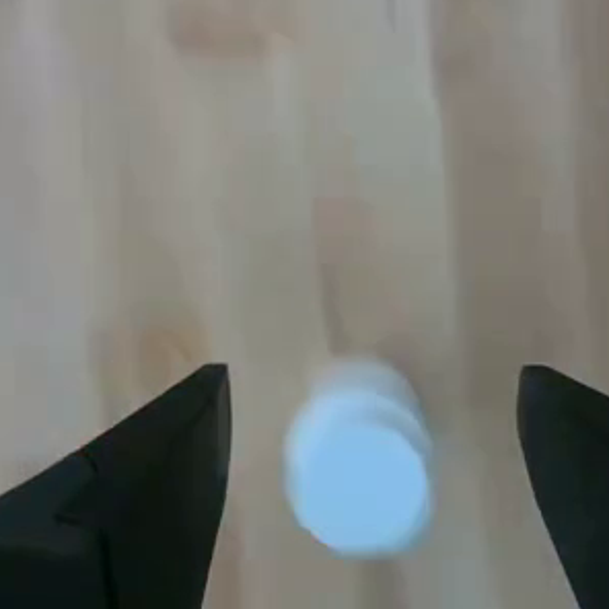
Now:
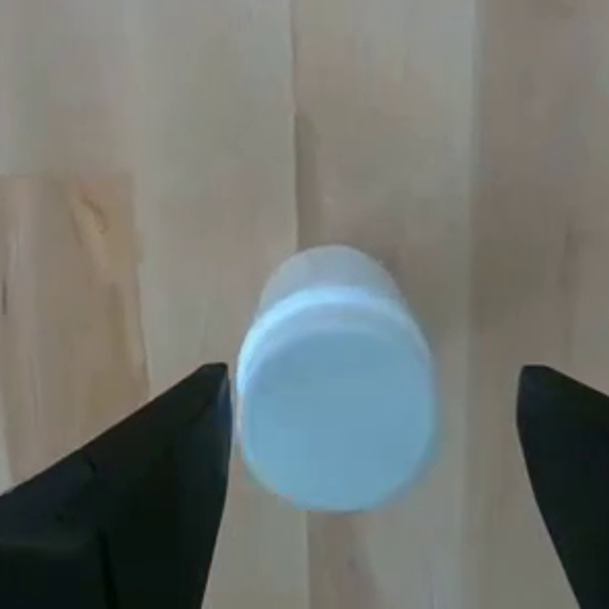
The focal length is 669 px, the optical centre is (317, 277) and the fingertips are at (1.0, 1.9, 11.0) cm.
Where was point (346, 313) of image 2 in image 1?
[364, 404]
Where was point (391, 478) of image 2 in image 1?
[402, 519]
